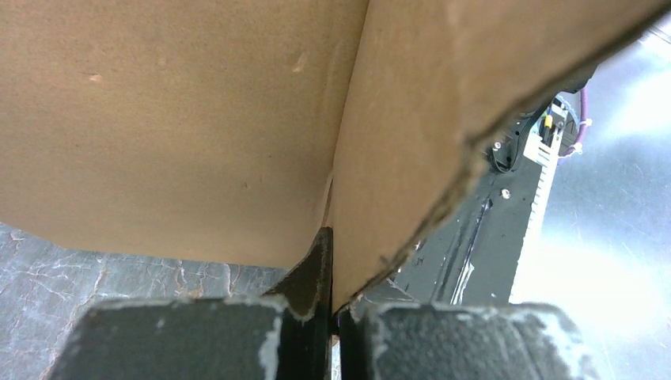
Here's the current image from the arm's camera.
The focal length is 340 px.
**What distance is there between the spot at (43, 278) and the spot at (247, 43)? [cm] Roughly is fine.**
26 cm.

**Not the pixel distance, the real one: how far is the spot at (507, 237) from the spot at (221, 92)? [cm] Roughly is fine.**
32 cm.

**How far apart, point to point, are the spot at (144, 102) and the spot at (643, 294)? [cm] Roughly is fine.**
49 cm.

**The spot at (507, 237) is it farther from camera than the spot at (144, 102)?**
Yep.

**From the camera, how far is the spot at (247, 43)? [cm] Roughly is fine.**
12 cm.

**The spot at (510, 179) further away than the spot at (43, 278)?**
Yep.

